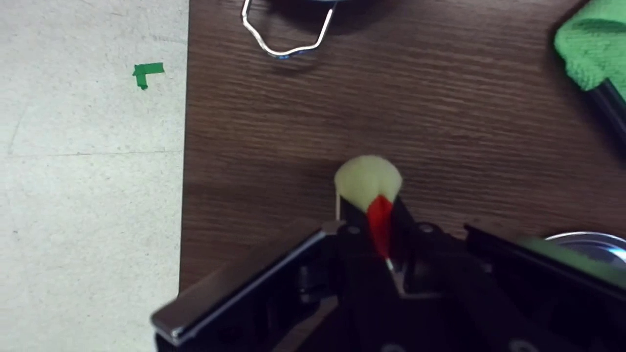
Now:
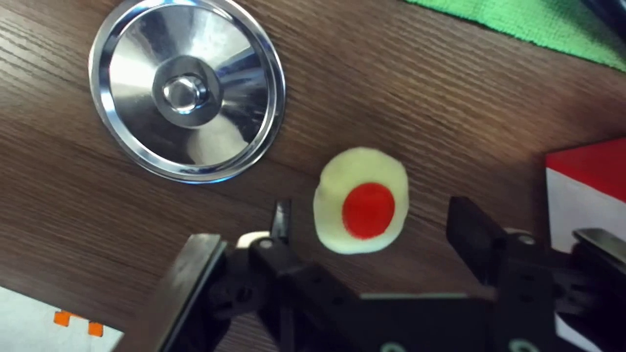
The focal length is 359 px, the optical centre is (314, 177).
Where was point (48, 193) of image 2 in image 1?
out of view
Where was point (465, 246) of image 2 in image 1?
on the gripper
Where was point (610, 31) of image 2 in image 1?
out of view
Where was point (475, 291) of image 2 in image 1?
out of view
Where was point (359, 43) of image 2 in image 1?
out of view
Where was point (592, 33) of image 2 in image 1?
out of view
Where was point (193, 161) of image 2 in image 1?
out of view
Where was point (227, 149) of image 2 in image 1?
out of view
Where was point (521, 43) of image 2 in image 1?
out of view
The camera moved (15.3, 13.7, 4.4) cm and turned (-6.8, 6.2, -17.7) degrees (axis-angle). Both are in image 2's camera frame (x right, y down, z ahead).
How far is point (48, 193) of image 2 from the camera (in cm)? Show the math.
Same point in image 1: out of view, so can't triangulate
Depth by eye ≈ 21.1 cm
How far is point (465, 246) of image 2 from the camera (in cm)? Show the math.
Same point in image 1: it moves with the camera, so can't triangulate
Depth by eye ≈ 14.3 cm
